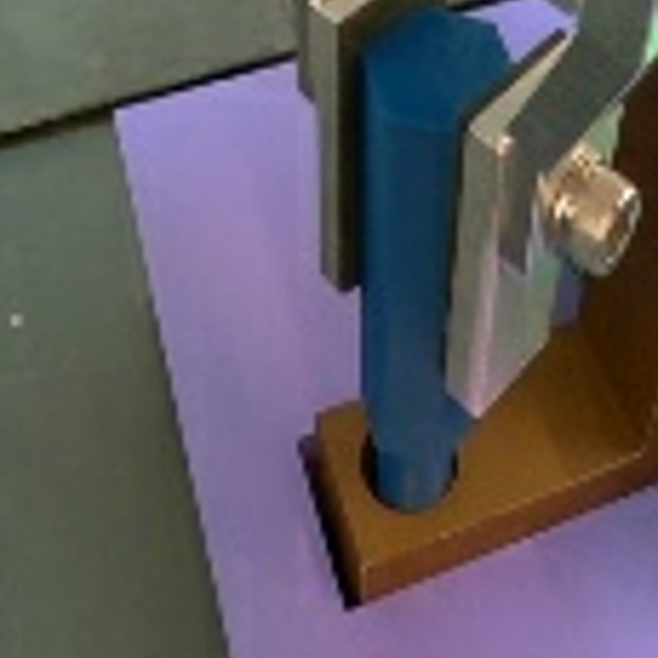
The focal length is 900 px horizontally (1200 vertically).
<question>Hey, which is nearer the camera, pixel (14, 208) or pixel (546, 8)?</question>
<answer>Pixel (546, 8).</answer>
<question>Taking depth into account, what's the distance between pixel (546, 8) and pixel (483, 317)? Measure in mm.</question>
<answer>164 mm.</answer>
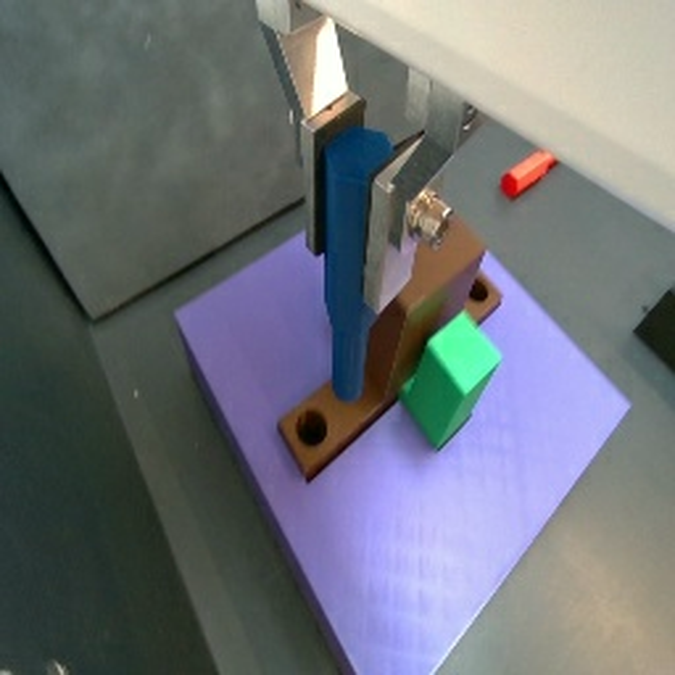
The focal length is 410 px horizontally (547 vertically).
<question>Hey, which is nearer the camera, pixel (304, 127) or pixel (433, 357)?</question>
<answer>Pixel (304, 127).</answer>
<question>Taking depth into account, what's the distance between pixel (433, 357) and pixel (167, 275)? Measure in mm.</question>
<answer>250 mm.</answer>
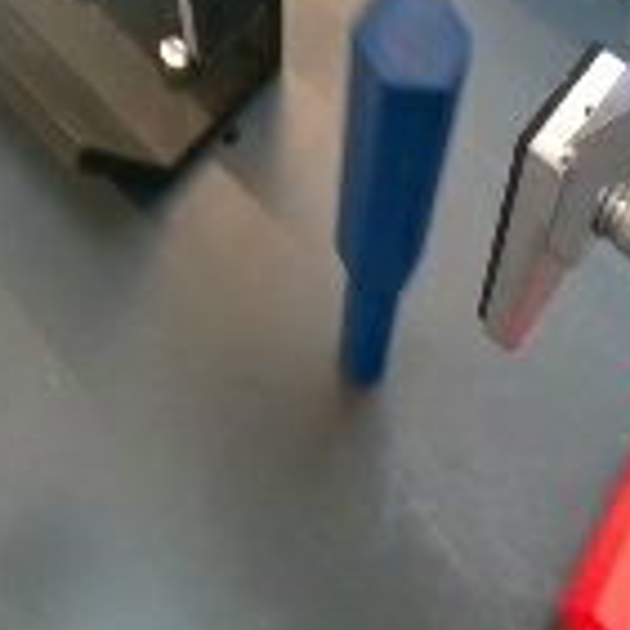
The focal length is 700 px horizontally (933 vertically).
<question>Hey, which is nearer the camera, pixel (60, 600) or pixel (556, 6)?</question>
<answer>Pixel (60, 600).</answer>
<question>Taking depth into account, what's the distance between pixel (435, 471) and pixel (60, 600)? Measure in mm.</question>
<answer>105 mm.</answer>
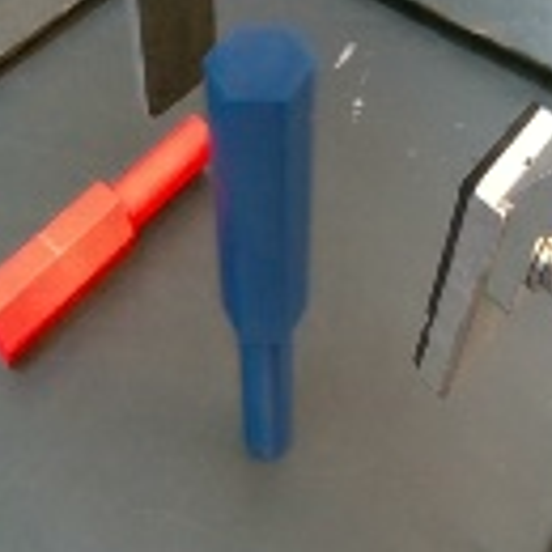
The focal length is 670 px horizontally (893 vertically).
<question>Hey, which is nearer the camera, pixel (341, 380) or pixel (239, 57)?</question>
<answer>Pixel (239, 57).</answer>
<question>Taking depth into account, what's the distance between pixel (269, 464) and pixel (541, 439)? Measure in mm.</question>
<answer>84 mm.</answer>
